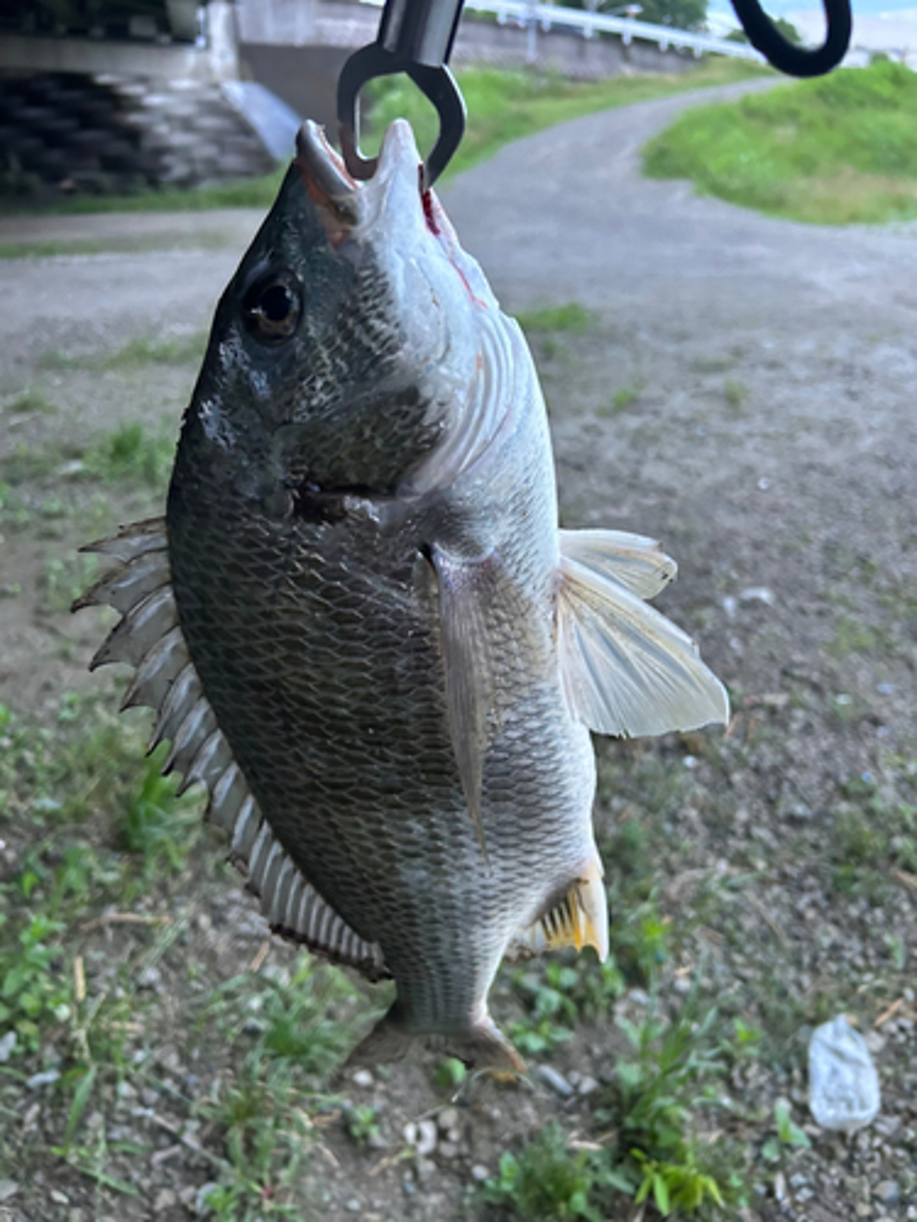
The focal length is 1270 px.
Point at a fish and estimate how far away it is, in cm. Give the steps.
Location: (392, 612)
Opposite edges: (304, 128), (480, 1066)
Size in the image = sqrt((480 - 304)**2 + (1066 - 128)**2) = 954 px
Actual size ~ 27.0 cm
Depth = focal length * actual size / size in the image = 1270 * 27.0 / 954 = 35.9 cm
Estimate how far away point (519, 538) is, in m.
0.36
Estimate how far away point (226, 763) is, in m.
0.39
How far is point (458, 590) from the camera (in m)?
0.34
